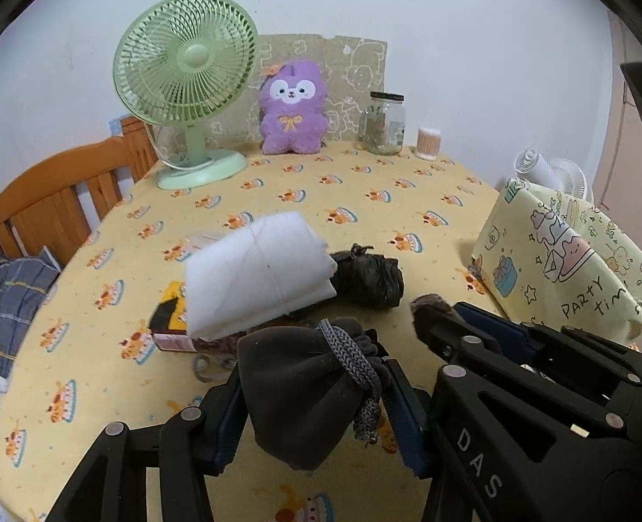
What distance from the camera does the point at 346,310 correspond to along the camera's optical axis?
199 millimetres

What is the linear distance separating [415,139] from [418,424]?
727 millimetres

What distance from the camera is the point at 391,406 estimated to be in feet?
0.277

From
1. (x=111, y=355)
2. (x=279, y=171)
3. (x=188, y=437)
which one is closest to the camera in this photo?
(x=188, y=437)

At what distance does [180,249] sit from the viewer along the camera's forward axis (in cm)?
26.1

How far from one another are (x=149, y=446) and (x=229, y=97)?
0.442 m

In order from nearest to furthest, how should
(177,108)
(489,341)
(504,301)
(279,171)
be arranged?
(489,341) → (504,301) → (177,108) → (279,171)

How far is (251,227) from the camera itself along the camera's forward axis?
17.5 cm

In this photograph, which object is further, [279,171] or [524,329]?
[279,171]

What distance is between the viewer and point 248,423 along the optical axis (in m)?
0.129

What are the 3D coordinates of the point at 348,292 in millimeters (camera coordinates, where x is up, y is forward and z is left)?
(-22, 188, -19)

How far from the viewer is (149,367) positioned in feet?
0.495

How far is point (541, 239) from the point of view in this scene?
0.149 metres

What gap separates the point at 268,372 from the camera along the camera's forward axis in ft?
0.291

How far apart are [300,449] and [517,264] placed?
0.661ft

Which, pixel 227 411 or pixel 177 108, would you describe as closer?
pixel 227 411

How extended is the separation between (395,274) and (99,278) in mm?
294

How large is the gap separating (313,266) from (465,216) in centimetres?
28.4

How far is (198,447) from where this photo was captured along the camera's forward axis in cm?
5.9

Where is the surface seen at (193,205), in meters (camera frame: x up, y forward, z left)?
(0.081, 0.345, 0.175)

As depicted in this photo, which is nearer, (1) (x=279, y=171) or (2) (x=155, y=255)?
(2) (x=155, y=255)

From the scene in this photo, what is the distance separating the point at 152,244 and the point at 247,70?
11.71 inches

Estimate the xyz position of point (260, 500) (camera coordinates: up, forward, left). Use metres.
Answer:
(-0.117, 0.094, 0.030)
